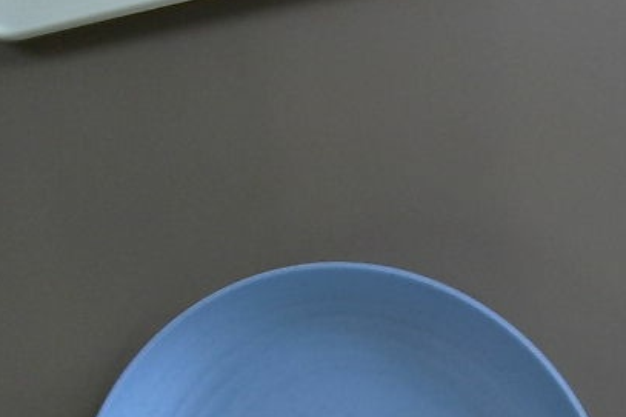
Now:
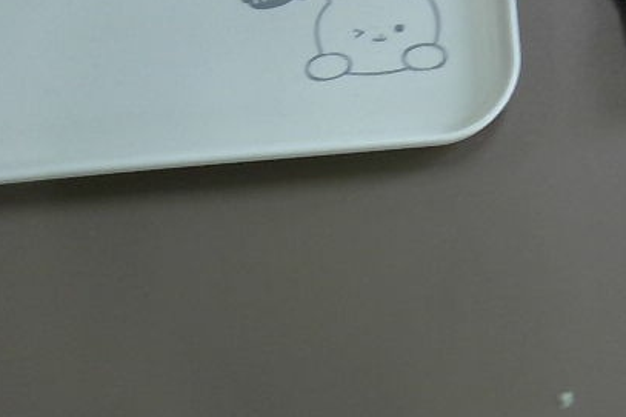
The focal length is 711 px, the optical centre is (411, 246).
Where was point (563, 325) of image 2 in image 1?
out of view
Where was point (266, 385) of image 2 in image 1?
[375, 159]
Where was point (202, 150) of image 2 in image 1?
out of view
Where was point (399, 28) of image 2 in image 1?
out of view
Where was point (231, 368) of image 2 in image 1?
[342, 149]
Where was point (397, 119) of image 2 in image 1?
out of view
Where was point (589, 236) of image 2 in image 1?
out of view
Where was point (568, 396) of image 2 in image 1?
out of view
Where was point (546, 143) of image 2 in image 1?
out of view
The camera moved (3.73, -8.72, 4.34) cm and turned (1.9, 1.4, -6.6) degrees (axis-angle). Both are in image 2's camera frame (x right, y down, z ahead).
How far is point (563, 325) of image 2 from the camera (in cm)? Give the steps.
Match in image 1: out of view, so can't triangulate
Estimated depth: about 28.2 cm
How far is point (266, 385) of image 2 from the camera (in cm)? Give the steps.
Match in image 1: (375, 159)
Lens distortion: small
Without the rotation = (375, 159) rotated by (-1.9, -1.4, 6.6) degrees = (367, 178)
Parallax in y = 178 - 385 = -207 px
Pixels from centre = 178 - 246 = -68 px
Depth = (focal length * move down - pixels from centre * move ahead) / parallax = (711 * (-8.72) - (-68) * 4.34) / (-207) = (-6199.92 - (-295.12)) / (-207) = -5904.8 / (-207) = 28.5 cm
